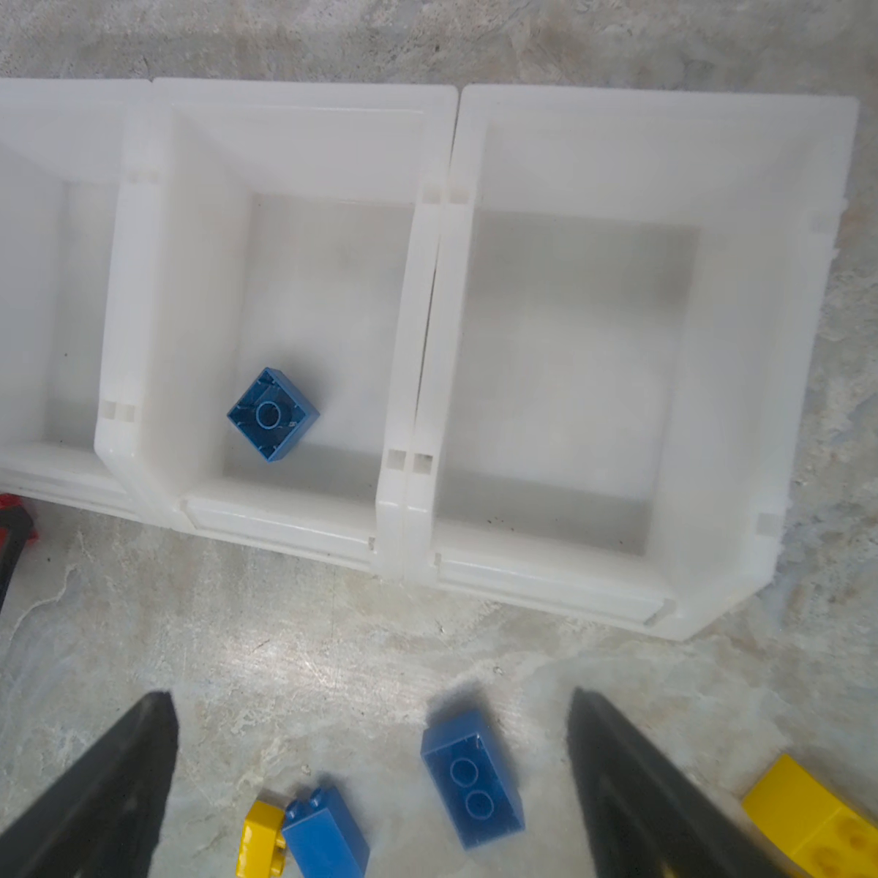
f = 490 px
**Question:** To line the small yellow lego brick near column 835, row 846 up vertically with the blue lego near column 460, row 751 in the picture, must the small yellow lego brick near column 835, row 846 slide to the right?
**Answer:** no

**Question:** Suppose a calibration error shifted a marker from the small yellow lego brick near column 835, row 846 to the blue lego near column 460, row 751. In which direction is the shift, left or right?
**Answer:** left

